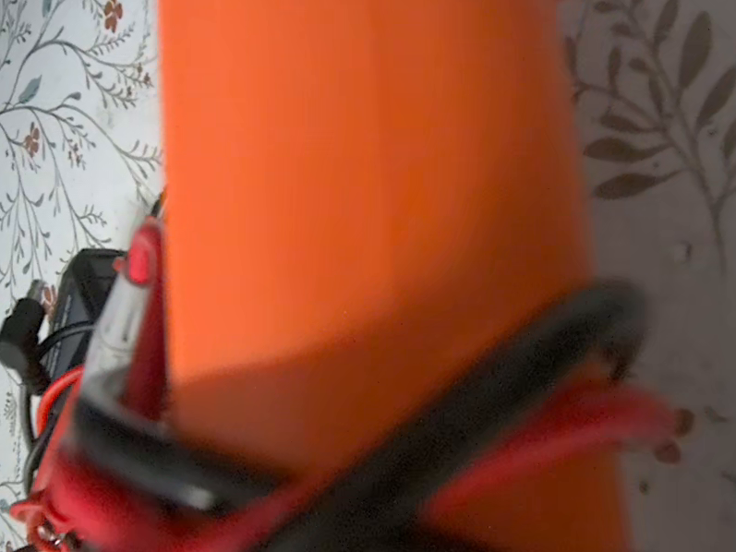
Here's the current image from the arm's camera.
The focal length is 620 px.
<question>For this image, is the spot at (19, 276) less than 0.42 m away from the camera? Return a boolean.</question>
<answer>true</answer>
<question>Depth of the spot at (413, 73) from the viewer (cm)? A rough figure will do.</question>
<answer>It's about 6 cm away.</answer>
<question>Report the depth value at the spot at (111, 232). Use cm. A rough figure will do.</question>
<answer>It's about 27 cm away.</answer>
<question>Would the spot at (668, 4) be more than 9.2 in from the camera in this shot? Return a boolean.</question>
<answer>false</answer>
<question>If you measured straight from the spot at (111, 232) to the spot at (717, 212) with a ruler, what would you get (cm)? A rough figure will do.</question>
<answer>Somewhere around 23 cm.</answer>
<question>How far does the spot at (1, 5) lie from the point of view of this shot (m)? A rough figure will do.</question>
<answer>0.36 m from the camera.</answer>
